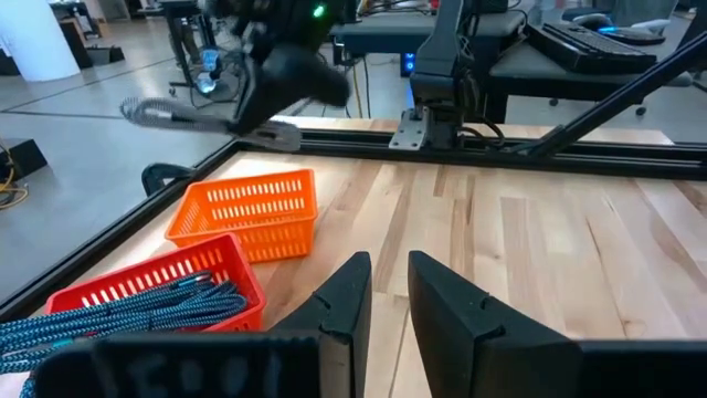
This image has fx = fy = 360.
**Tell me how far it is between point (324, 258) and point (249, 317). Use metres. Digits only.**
0.144

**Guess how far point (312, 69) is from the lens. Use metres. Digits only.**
0.275

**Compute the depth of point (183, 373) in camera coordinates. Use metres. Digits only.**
0.035

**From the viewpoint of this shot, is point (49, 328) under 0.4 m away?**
Yes

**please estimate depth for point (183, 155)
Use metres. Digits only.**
2.860

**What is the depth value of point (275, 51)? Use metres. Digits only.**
0.280

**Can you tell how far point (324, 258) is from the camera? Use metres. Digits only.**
0.406

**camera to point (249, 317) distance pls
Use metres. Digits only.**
0.272

